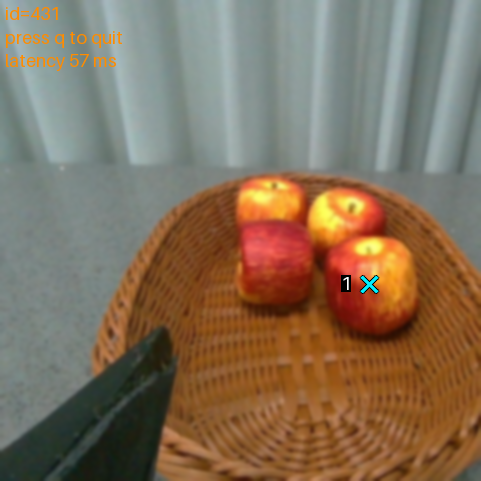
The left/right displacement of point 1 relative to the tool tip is 3.9 centimetres right.
